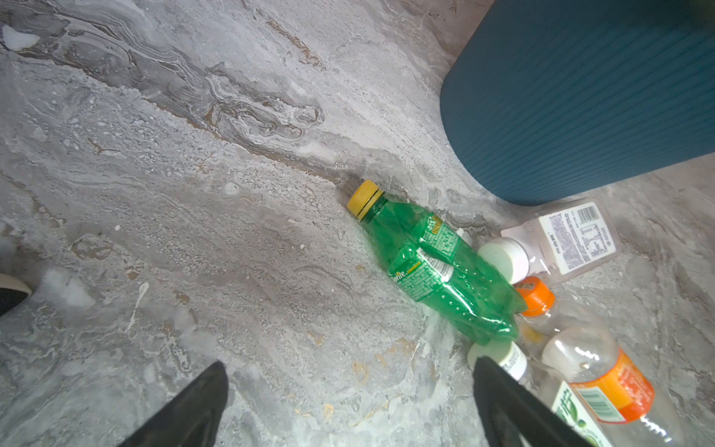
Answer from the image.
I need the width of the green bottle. 6 cm
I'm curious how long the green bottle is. 16 cm
